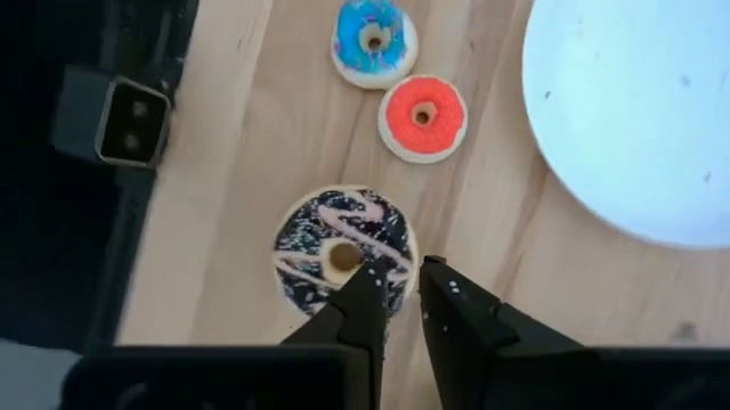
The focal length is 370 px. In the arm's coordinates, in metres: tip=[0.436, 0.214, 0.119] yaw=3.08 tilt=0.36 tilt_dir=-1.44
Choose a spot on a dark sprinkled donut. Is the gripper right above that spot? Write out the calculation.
Dark sprinkled donut: pixel (345, 252)
Going straight down, the gripper lands at: (399, 241)
Error right in the image ~ -0.029 m
Error up in the image ~ -0.007 m
Image right, in the arm's axes = (cos(yaw), sin(yaw)) = (cos(3.08), sin(3.08)) = (-0.998, 0.062)
Image up, in the arm's axes = (-sin(yaw), cos(yaw)) = (-0.062, -0.998)
Move = error right * image right + error up * image up = -0.029 * (-0.998, 0.062) + (-0.007) * (-0.062, -0.998) = (0.029, 0.005) m
Goal = tip + move = (0.436, 0.214) + (0.029, 0.005) = (0.465, 0.219) m
Length of the move = sqrt(0.029**2 + 0.005**2) = 0.029 m
Lined up (within 0.02 m)? 0.029 >= 0.02, so no
